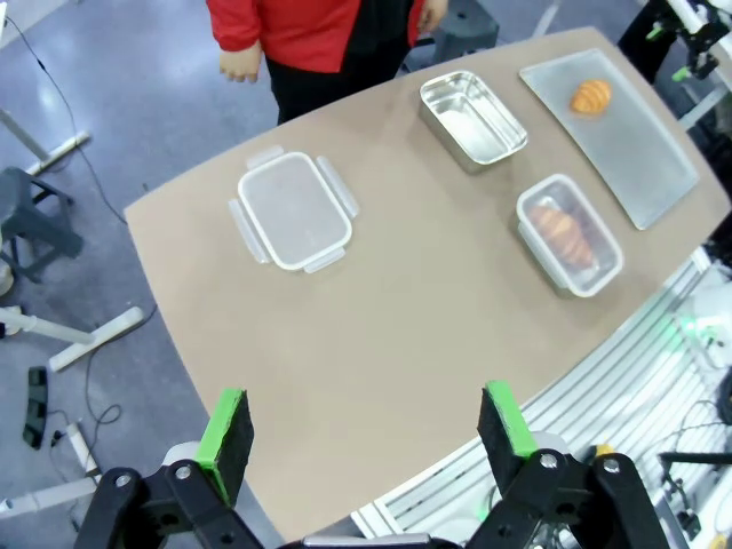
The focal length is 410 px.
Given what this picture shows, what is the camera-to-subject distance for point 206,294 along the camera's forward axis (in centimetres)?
59.4

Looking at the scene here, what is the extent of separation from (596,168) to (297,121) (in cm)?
57.2

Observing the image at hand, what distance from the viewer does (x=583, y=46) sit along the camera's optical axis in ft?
2.675

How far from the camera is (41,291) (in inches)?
55.36

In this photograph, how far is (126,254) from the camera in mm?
1474

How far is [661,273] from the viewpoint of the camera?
66.1cm

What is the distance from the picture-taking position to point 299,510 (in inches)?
20.50

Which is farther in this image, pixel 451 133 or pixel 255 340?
pixel 451 133

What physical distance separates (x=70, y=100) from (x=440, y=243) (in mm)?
2153

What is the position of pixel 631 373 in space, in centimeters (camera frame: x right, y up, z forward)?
(57.0, -19.8, 74.7)

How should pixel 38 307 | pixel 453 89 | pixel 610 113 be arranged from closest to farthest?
pixel 453 89, pixel 610 113, pixel 38 307

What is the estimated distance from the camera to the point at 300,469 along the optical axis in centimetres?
53.8

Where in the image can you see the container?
[569,235]

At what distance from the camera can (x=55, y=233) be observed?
1274mm

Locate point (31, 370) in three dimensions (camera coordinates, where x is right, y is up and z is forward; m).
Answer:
(-1.403, -0.374, 1.308)

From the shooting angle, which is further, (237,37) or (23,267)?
(23,267)

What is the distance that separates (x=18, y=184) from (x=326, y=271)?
1272mm

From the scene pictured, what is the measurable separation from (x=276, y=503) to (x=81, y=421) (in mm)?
1292
